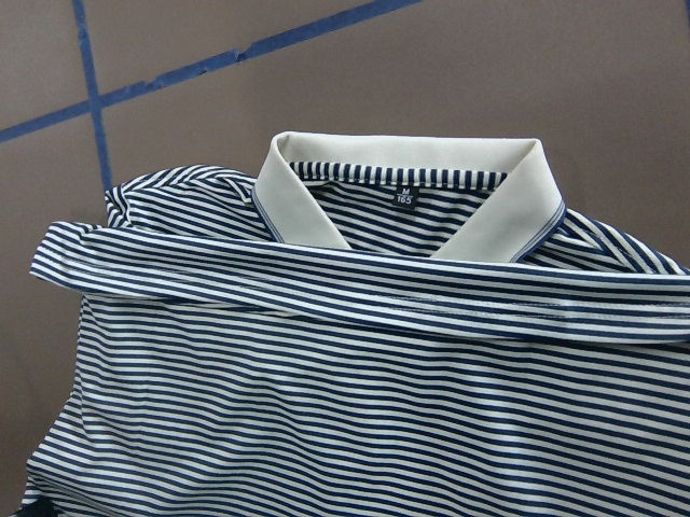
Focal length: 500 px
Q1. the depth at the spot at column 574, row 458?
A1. 27.3 centimetres

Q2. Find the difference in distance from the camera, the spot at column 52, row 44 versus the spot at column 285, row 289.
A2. 6.8 centimetres

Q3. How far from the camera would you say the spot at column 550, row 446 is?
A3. 27.7 centimetres

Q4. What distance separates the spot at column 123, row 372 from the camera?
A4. 34.6 centimetres

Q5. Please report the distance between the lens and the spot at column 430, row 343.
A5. 29.2 centimetres

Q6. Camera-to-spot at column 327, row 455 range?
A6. 31.0 centimetres

